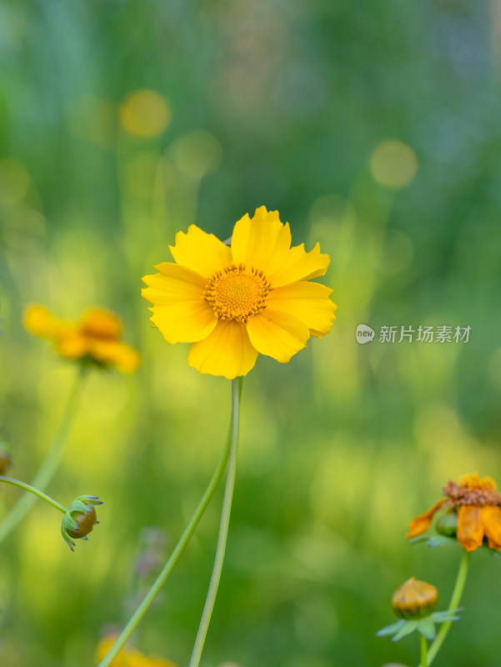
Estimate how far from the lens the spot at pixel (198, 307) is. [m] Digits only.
0.313

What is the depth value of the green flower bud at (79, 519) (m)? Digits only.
0.280

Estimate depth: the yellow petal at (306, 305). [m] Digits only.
0.303

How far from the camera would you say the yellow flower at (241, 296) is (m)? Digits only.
0.304

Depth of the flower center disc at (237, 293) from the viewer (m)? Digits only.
0.304

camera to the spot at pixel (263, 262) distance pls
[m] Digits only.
0.304

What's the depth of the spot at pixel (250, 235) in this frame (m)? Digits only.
0.305

